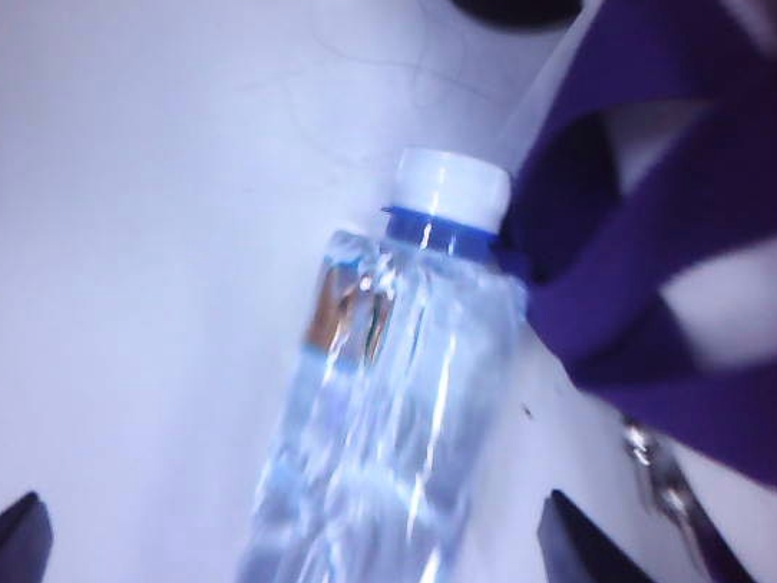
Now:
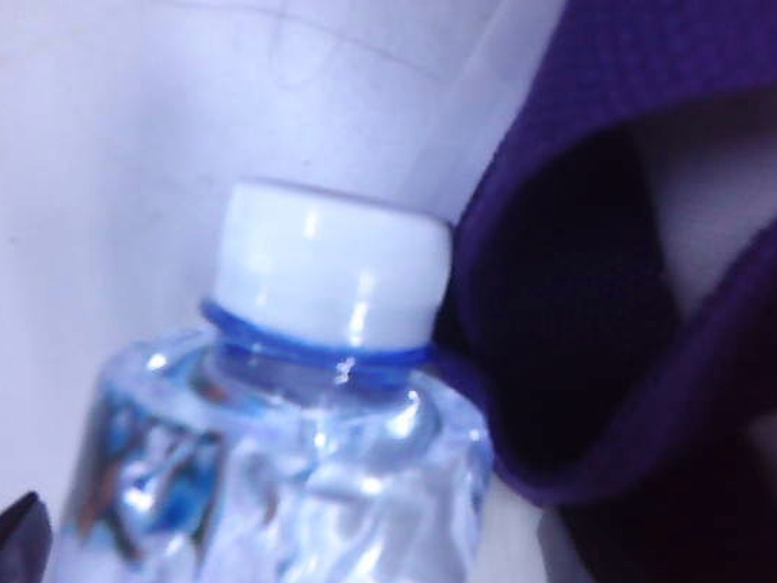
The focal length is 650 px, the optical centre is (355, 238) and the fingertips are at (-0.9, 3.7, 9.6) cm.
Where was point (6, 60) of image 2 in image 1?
[251, 87]
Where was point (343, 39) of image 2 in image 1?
[452, 83]
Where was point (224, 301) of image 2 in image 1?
[399, 202]
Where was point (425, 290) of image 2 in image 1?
[501, 203]
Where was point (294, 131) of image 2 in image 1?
[420, 132]
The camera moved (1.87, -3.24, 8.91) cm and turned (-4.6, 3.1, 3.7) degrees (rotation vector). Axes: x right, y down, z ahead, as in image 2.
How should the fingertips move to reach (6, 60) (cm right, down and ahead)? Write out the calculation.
Same point in image 1: (251, 87)
Lens distortion: small
Without the rotation = (251, 87) rotated by (4.6, -3.1, -3.7) degrees = (200, 37)
Parallax in x = 200 - 6 = 194 px
Pixels from centre = 200 - 355 = -155 px
Depth = (focal length * move right - pixels from centre * move ahead) / parallax = (650 * 1.87 - (-155) * 8.91) / 194 = (1215.5 - (-1381.05)) / 194 = 2596.55 / 194 = 13.4 cm
Right of the camera = (x - centre x) * depth / focal length = (6 - 355) * 13.4 / 650 = -7.2 cm
Down from the camera = (y - centre y) * depth / focal length = (60 - 238) * 13.4 / 650 = -3.7 cm
Offset = (right, down, depth) - fingertips = (-7.2, -3.7, 13.4) - (-0.9, 3.7, 9.6) = (-6.3, -7.4, 3.8) cm
Is that point where the fingertips would close? no
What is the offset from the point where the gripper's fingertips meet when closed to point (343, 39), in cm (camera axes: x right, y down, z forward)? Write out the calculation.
Same point in image 1: (452, 83)
Lens distortion: small
Without the rotation = (452, 83) rotated by (4.6, -3.1, -3.7) degrees = (406, 23)
Parallax in x = 406 - 343 = 63 px
Pixels from centre = 406 - 355 = 51 px
Depth = (focal length * move right - pixels from centre * move ahead) / parallax = (650 * 1.87 - 51 * 8.91) / 63 = (1215.5 - 454.41) / 63 = 761.09 / 63 = 12.1 cm
Right of the camera = (x - centre x) * depth / focal length = (343 - 355) * 12.1 / 650 = -0.2 cm
Down from the camera = (y - centre y) * depth / focal length = (39 - 238) * 12.1 / 650 = -3.7 cm
Offset = (right, down, depth) - fingertips = (-0.2, -3.7, 12.1) - (-0.9, 3.7, 9.6) = (0.7, -7.4, 2.5) cm
Is that point where the fingertips would close? no
